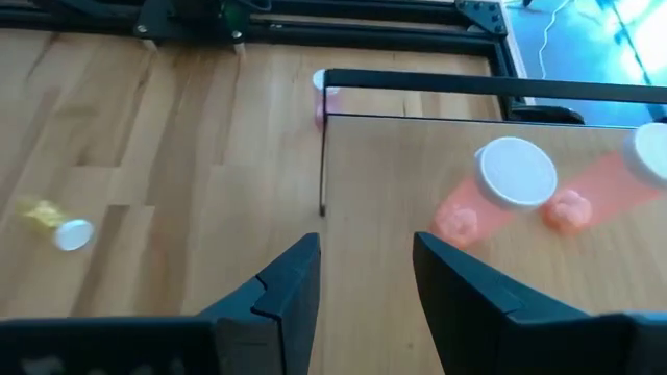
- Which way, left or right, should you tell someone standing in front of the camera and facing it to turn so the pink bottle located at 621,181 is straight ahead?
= left
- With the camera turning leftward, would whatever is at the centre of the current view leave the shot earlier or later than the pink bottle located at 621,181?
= later
